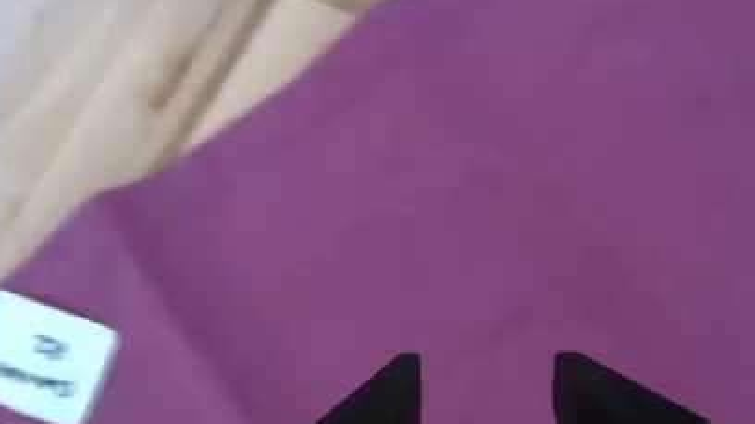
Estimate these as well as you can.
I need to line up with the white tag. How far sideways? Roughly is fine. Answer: 15 cm left
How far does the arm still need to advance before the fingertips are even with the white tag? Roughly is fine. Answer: roughly 8 cm
